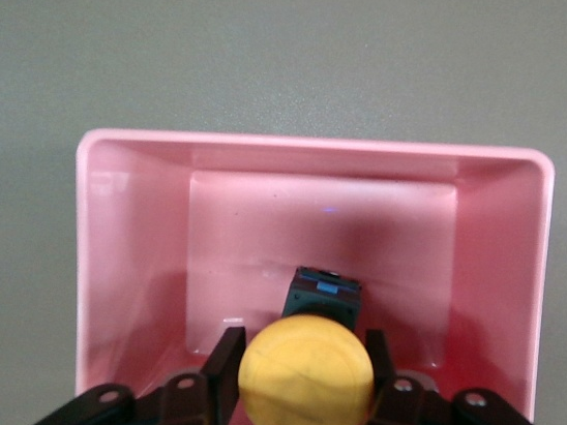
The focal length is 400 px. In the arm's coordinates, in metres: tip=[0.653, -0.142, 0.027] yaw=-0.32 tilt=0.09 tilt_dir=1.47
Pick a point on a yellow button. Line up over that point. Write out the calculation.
Yellow button: pixel (306, 381)
Where the gripper would land: (307, 352)
Error right in the image ≈ 0.004 m
Error up in the image ≈ 0.012 m, after correcting for the viewing angle (in raw pixels, the point is below the landing spot)
Image right, in the arm's axes = (cos(yaw), sin(yaw)) = (cos(-0.32), sin(-0.32)) = (0.949, -0.315)
Image up, in the arm's axes = (-sin(yaw), cos(yaw)) = (0.315, 0.949)
Move = error right * image right + error up * image up = 0.004 * (0.949, -0.315) + 0.012 * (0.315, 0.949) = (0.008, 0.010) m
New position = tip + move = (0.653, -0.142) + (0.008, 0.010) = (0.661, -0.132) m
Distance to move = sqrt(0.008^2 + 0.010^2) = 0.013 m
Lined up before the move (within 0.02 m)? 0.013 < 0.02, so yes
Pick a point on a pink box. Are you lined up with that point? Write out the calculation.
Pink box: pixel (135, 225)
Where the gripper would land: (307, 352)
Error right in the image ≈ -0.060 m
Error up in the image ≈ 0.054 m
Image right, in the arm's axes = (cos(yaw), sin(yaw)) = (cos(-0.32), sin(-0.32)) = (0.949, -0.315)
Image up, in the arm's axes = (-sin(yaw), cos(yaw)) = (0.315, 0.949)
Move = error right * image right + error up * image up = -0.060 * (0.949, -0.315) + 0.054 * (0.315, 0.949) = (-0.040, 0.070) m
New position = tip + move = (0.653, -0.142) + (-0.040, 0.070) = (0.613, -0.072) m
Distance to move = sqrt((-0.040)^2 + 0.070^2) = 0.081 m
Lined up (within 0.02 m)? 0.081 >= 0.02, so no
